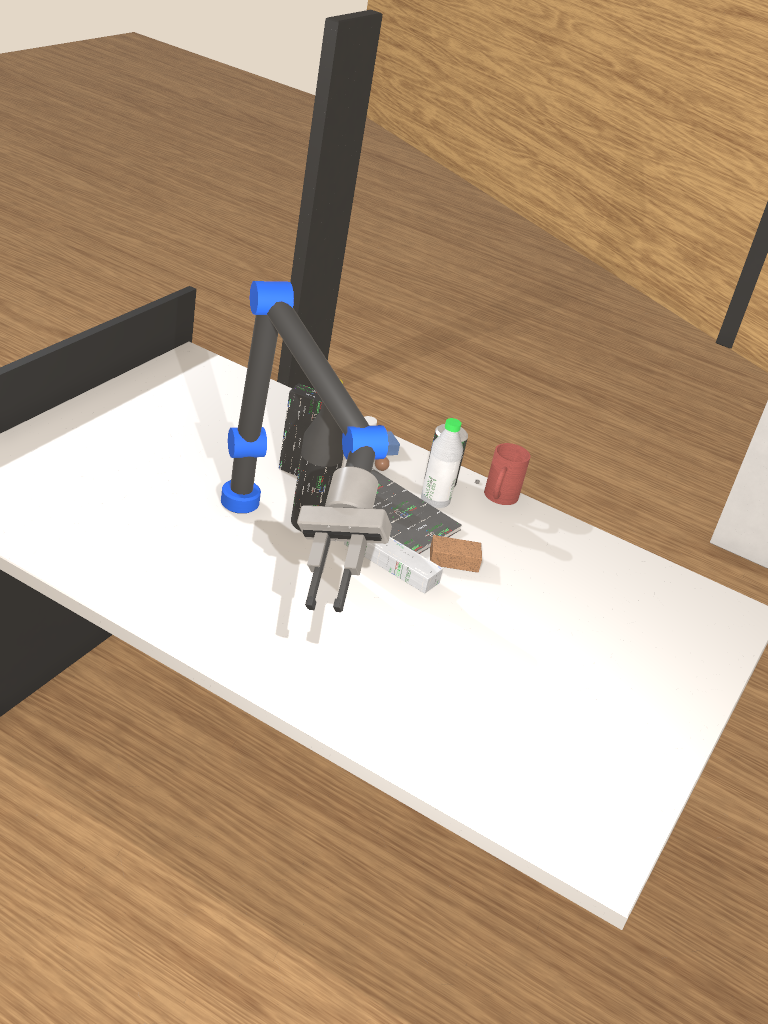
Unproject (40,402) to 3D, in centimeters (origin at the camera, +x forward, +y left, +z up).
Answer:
(230.5, 68.0, 21.7)

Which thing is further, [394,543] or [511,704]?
[394,543]

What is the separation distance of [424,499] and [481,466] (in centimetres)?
163.5

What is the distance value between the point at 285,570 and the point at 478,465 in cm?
194.1

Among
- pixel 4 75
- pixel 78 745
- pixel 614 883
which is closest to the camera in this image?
pixel 614 883

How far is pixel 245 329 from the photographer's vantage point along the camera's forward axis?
442.7 centimetres

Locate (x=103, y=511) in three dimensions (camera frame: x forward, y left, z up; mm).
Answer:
(2094, 504, 1)

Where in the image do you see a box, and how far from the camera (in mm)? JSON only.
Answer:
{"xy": [404, 564], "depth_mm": 2059}

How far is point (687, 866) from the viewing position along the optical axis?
2.633 metres

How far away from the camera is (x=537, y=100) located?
18.809 ft

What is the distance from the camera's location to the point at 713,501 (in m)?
3.972

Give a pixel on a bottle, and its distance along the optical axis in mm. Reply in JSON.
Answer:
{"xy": [443, 466], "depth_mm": 2232}

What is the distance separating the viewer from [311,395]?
2201mm

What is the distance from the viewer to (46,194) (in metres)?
5.168

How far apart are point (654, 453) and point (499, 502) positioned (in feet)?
6.549

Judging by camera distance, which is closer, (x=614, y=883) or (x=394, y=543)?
(x=614, y=883)

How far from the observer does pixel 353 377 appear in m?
4.260

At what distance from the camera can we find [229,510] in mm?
2156

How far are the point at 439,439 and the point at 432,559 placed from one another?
248mm
